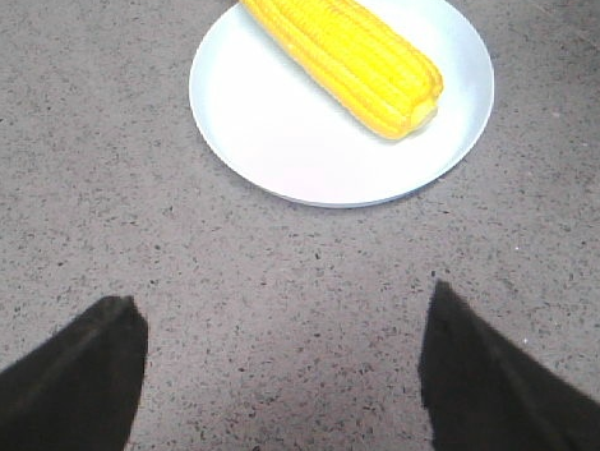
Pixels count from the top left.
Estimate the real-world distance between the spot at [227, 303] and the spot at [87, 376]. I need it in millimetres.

Approximately 236 mm

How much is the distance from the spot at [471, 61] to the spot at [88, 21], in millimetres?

Approximately 265 mm

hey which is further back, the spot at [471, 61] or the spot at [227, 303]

The spot at [471, 61]

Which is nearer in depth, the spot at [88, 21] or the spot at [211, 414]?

The spot at [211, 414]

